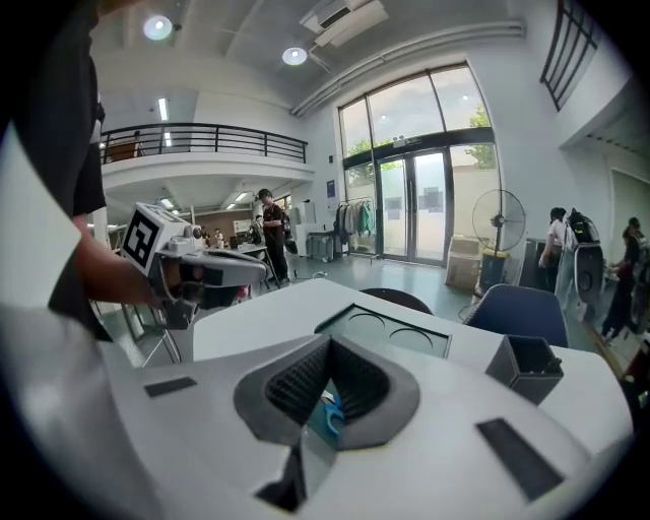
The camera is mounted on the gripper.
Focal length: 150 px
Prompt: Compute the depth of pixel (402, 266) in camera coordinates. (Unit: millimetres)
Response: around 3233mm

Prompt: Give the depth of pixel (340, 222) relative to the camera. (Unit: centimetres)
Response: around 390.7cm

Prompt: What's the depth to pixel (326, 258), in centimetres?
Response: around 411.9cm

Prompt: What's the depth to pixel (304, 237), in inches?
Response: around 189.4in

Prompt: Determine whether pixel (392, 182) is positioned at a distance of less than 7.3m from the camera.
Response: yes

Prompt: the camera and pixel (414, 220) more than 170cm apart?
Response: yes

